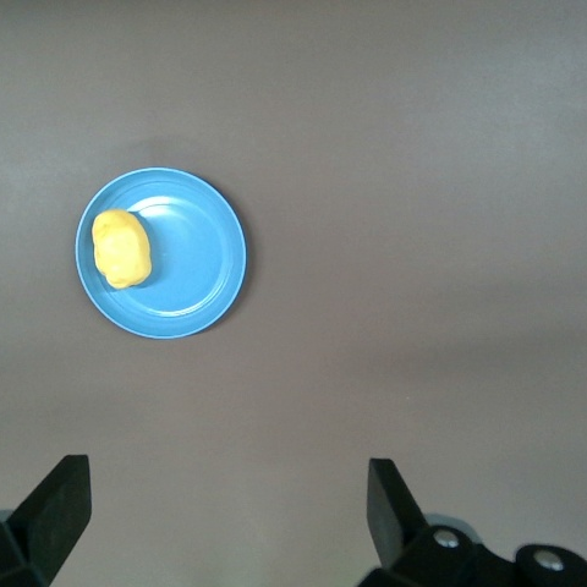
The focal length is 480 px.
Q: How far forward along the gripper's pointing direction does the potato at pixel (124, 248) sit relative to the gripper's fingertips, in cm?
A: 36.6 cm
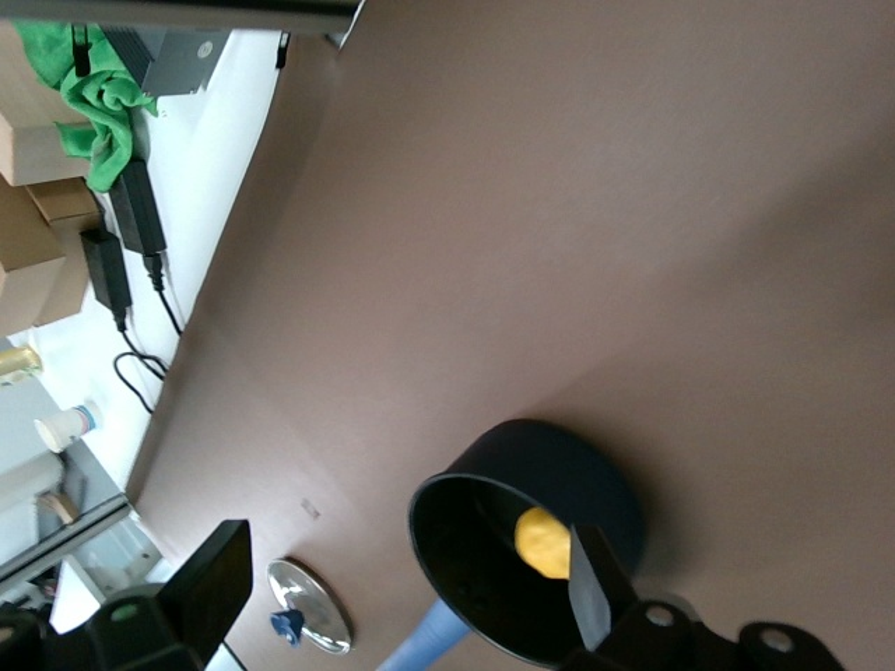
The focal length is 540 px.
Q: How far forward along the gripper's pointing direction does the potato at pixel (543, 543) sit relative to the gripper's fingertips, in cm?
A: 23.9 cm
